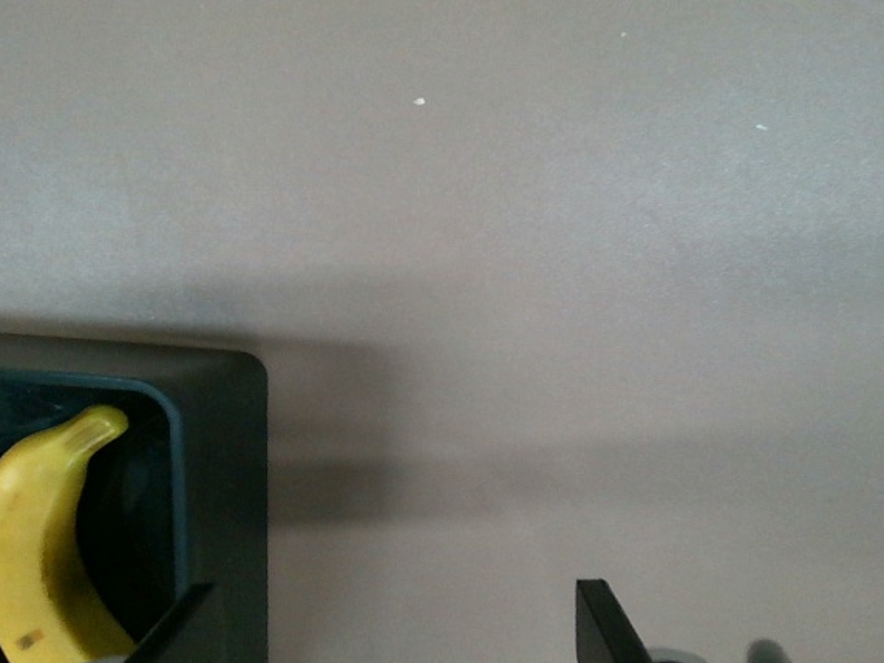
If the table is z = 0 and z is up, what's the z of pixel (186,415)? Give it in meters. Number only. 0.095
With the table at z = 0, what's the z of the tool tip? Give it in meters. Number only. 0.112
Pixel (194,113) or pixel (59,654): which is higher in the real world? pixel (59,654)
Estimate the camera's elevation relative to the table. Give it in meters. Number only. 0.259
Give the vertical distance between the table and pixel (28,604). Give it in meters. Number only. 0.043
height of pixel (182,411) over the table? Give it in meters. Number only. 0.097
